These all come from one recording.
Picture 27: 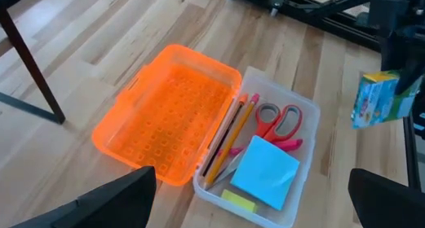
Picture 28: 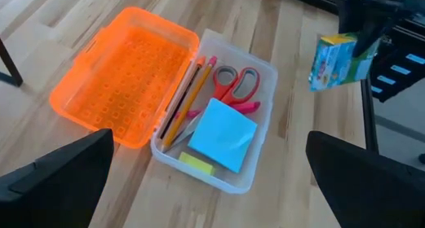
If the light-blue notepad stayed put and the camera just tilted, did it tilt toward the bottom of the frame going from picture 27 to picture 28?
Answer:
yes
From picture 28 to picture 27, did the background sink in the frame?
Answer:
yes
